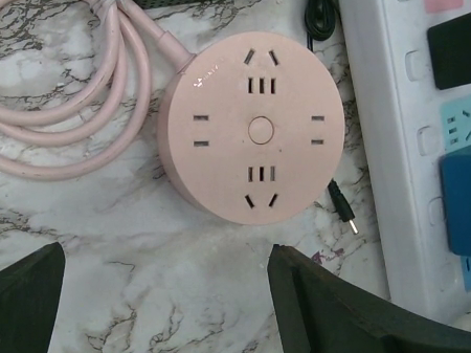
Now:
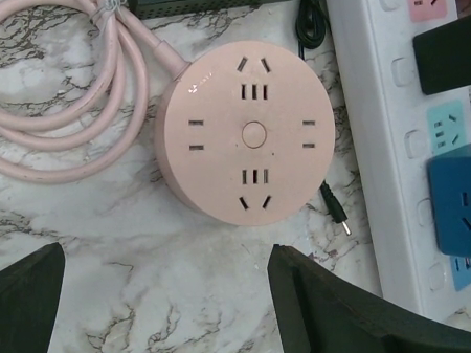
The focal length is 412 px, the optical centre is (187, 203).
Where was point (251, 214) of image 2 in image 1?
[257, 212]
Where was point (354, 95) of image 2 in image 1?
[364, 90]
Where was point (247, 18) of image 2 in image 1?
[254, 8]
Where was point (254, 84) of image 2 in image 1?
[262, 77]
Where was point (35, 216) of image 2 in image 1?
[33, 214]
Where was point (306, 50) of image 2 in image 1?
[315, 42]
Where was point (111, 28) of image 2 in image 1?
[112, 18]
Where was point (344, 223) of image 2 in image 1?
[352, 222]
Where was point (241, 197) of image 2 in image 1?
[246, 195]
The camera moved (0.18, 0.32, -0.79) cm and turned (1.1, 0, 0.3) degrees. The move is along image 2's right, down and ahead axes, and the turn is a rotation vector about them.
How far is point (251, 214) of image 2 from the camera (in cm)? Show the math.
In image 1: (257, 212)
Lens distortion: small
Corrected for the turn = (257, 212) rotated by (-1.1, 0, -0.3) degrees = (257, 220)
Parallax in x = 257 - 251 = 6 px, too small to triangulate
Depth ≈ 22.5 cm
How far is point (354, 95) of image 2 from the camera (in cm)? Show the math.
In image 1: (364, 90)
Lens distortion: small
Corrected for the turn = (364, 90) rotated by (-1.1, 0, -0.3) degrees = (363, 98)
Parallax in x = 363 - 354 = 9 px, too small to triangulate
Depth ≈ 24.3 cm
